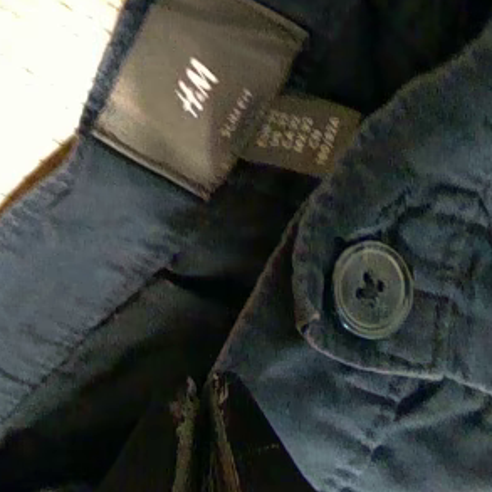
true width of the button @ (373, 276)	2 cm
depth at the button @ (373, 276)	13 cm
